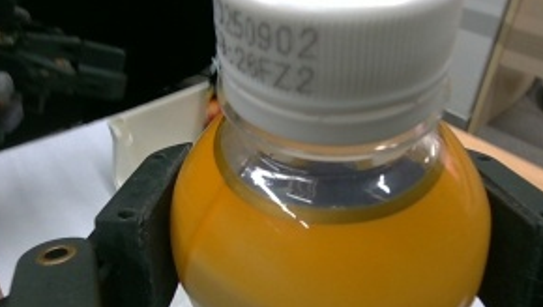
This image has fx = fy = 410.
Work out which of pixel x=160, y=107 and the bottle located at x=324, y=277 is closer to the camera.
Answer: The bottle located at x=324, y=277.
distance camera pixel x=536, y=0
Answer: Approx. 125.7 cm.
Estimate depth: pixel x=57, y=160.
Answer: Approx. 51.5 cm.
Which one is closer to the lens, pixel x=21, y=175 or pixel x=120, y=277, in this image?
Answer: Pixel x=120, y=277.
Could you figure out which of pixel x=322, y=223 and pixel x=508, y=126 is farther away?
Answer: Pixel x=508, y=126.
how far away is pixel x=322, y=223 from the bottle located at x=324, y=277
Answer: Approx. 0.8 cm.
